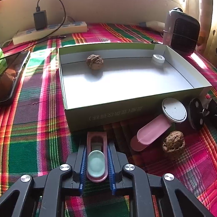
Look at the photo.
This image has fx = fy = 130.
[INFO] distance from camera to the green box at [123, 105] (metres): 0.123
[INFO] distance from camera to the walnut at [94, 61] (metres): 0.193
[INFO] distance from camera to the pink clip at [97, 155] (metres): 0.101
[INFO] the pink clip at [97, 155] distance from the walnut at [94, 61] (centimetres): 14.5
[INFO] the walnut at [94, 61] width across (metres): 0.027
